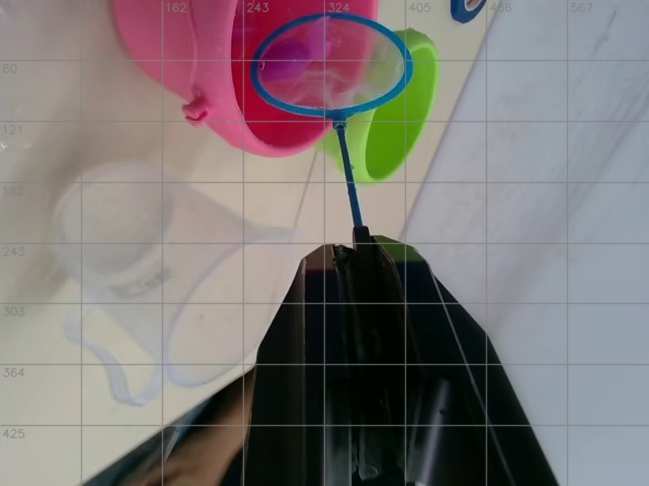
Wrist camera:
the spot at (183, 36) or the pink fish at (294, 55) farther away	the pink fish at (294, 55)
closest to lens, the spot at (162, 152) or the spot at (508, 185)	the spot at (162, 152)
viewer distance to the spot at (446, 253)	76.8 centimeters
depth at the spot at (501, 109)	64.1 centimeters
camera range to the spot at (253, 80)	17.4 centimeters
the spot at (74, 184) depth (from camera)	22.1 centimeters
